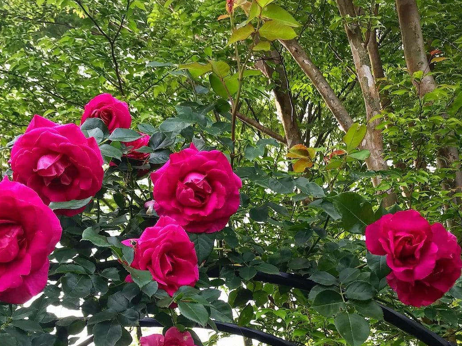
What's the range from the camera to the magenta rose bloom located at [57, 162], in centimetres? Maybe 90.4 centimetres.
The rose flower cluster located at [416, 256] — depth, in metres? About 0.991 metres from the camera.
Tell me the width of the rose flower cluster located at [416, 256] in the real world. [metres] 0.139 metres
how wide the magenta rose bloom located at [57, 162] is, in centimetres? Somewhere near 12.0 centimetres.
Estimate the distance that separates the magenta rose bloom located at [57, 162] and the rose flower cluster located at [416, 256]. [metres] About 0.500 metres, straight-line.
